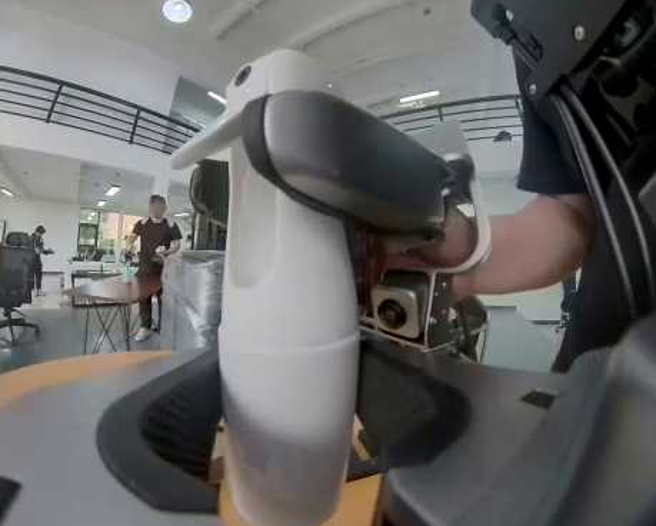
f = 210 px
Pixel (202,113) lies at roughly 5.61 m from the camera.
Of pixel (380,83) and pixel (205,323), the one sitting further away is pixel (380,83).
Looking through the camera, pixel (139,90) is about 2.81 m away.
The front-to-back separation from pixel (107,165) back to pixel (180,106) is 2.27 m.
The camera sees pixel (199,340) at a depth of 1.39 m.
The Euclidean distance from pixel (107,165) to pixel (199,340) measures 4.43 m.
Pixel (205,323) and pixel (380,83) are 8.71 m apart.
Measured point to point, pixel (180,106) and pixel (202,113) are 0.83 m apart.
